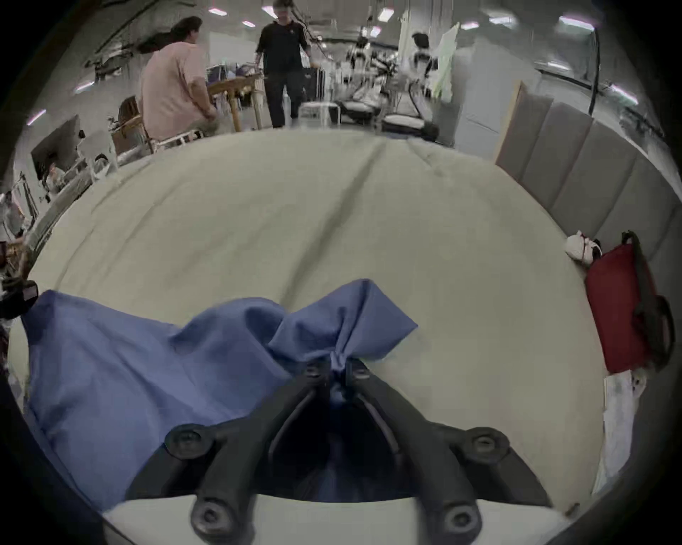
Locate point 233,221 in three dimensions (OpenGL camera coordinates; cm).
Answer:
(-11.9, 5.7, -20.0)

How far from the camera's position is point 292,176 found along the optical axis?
0.273 meters

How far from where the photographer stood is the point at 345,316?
4.41 inches

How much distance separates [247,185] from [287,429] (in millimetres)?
293

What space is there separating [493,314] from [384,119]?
8.721 feet

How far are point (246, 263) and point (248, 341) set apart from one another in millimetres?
85

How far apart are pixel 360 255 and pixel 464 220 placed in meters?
0.179

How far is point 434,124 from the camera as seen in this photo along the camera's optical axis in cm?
186.8

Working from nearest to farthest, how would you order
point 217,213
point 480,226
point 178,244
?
point 178,244 < point 217,213 < point 480,226

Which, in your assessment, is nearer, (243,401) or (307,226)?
(243,401)

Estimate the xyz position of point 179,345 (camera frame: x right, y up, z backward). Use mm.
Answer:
(-110, -49, -104)

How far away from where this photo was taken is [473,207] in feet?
0.903

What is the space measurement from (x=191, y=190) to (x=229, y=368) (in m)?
0.296

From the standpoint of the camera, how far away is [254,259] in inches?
6.69

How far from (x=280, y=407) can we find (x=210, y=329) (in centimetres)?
7.4

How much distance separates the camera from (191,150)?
15.56 inches

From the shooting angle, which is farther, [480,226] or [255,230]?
[480,226]

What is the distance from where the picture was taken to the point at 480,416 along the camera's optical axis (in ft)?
0.327

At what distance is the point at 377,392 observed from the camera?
71mm

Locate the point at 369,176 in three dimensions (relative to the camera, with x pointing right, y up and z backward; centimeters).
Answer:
(4.4, 15.1, -29.1)

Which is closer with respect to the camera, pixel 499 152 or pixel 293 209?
pixel 293 209

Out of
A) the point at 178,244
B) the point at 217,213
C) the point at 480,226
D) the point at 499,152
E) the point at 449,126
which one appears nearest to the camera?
the point at 178,244

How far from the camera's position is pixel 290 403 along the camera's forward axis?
2.61 inches
